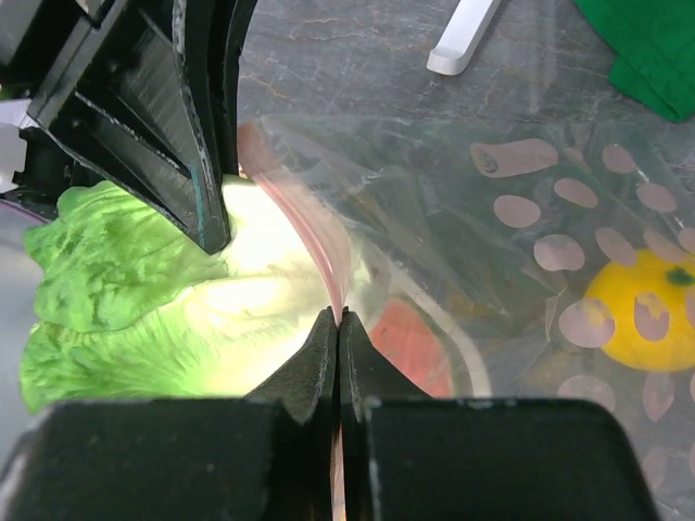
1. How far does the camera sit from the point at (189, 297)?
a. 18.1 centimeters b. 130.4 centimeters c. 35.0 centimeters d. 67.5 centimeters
a. 18.1 centimeters
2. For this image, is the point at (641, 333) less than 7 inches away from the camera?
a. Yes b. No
b. No
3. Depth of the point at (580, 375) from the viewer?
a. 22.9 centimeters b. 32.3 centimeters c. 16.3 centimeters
b. 32.3 centimeters
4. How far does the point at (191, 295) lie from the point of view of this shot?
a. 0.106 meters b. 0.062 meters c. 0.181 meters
c. 0.181 meters
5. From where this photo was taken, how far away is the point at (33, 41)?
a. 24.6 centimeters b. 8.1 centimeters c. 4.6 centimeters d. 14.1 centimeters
d. 14.1 centimeters
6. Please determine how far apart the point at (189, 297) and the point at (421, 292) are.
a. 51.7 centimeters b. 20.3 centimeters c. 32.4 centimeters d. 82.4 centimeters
b. 20.3 centimeters
